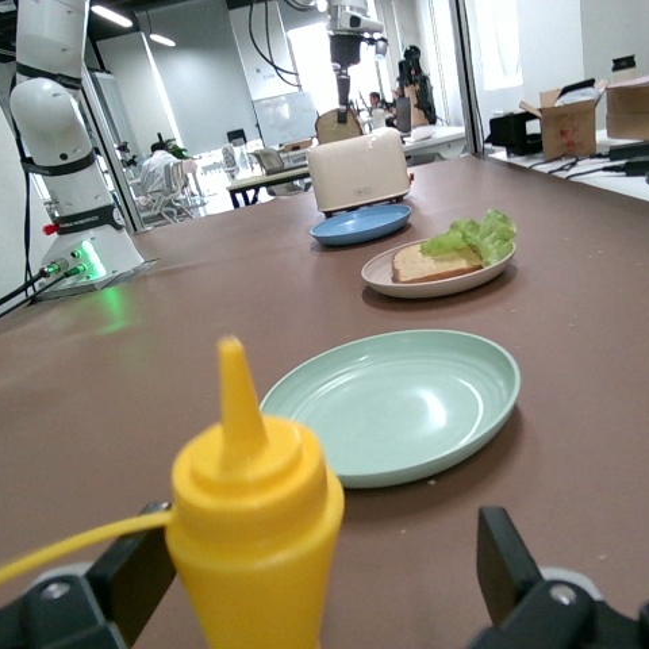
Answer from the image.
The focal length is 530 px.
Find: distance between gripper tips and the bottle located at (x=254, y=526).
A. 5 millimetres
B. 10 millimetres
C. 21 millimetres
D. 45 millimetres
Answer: D
